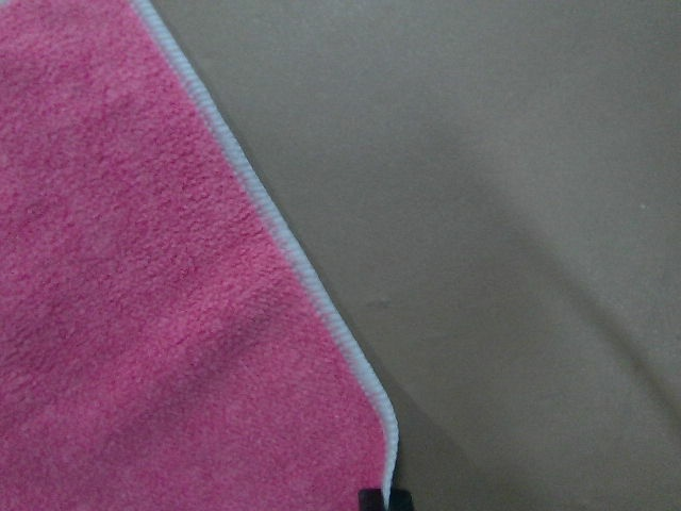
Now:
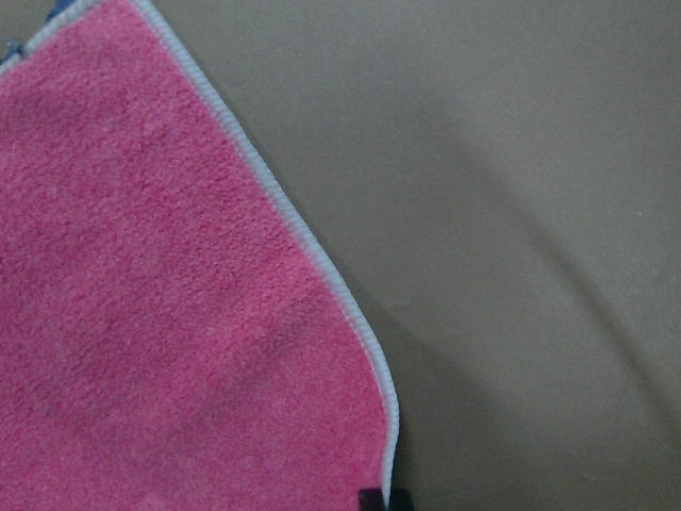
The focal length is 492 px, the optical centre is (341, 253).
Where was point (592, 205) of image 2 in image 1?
[591, 201]
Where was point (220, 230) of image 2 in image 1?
[182, 210]
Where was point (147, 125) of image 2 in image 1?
[110, 92]
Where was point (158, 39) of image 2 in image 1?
[129, 3]
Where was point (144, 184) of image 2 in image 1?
[102, 156]
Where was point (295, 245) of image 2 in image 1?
[263, 230]
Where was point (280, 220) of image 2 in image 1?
[248, 202]
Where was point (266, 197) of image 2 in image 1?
[234, 176]
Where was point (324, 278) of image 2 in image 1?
[293, 268]
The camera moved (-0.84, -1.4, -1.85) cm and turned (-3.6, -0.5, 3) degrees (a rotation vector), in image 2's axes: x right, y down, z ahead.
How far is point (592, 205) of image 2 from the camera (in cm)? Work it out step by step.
In image 1: (591, 201)
Lens distortion: small
With the camera's turn undone = (591, 201) rotated by (3.6, 0.5, -3) degrees = (595, 156)
Disparity in y = 156 - 205 = -49 px
Pixels from centre = 156 - 253 = -97 px
Depth = (focal length × move down - pixels from centre × move ahead) / disparity = (492 × (-1.4) - (-97) × (-1.85)) / (-49) = (-688.8 - 179.45) / (-49) = -868.25 / (-49) = 17.7 cm
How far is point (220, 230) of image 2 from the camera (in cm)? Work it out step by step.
In image 1: (182, 210)
Lens distortion: small
With the camera's turn undone = (182, 210) rotated by (3.6, 0.5, -3) degrees = (183, 187)
Disparity in y = 187 - 230 = -43 px
Pixels from centre = 187 - 253 = -66 px
Depth = (focal length × move down - pixels from centre × move ahead) / disparity = (492 × (-1.4) - (-66) × (-1.85)) / (-43) = (-688.8 - 122.1) / (-43) = -810.9 / (-43) = 18.9 cm
